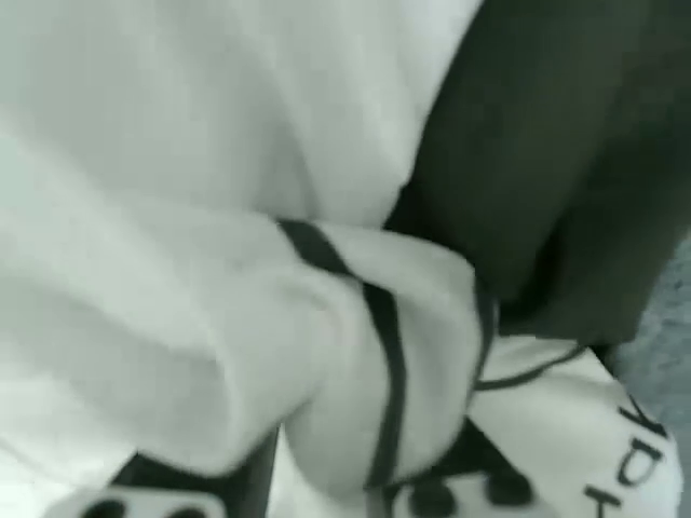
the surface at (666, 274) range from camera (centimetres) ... 14
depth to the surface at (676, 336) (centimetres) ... 15
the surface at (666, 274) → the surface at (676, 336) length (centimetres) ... 2
